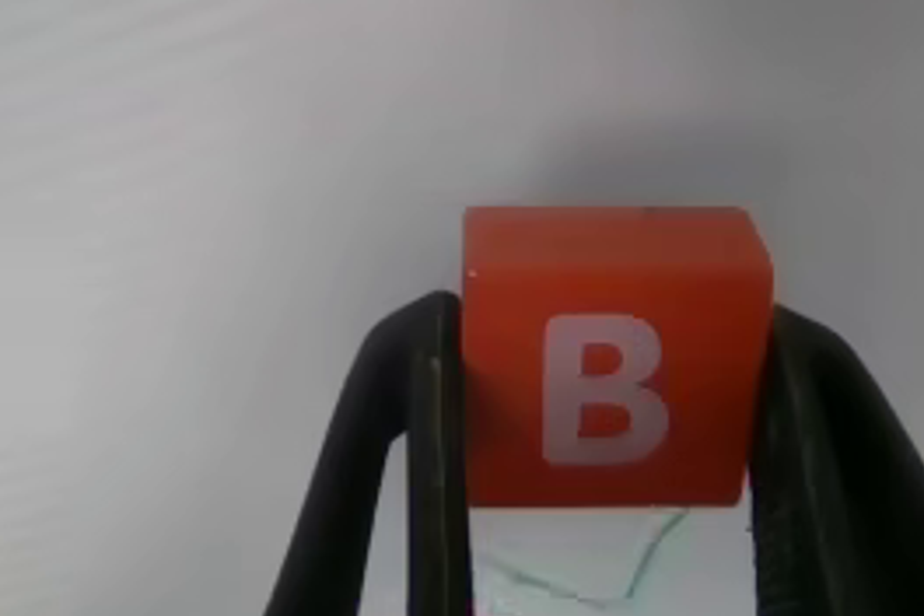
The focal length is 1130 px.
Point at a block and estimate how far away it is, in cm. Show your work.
Pixel: (610, 295)
Edges: (463, 357), (761, 357)
Apparent size = 761 - 463 = 298 px
Actual size: about 3.0 cm
Distance = focal length * actual size / apparent size = 1130 * 3.0 / 298 = 11.4 cm
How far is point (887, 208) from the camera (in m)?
0.170
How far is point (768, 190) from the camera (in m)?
0.169
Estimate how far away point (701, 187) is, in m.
0.169
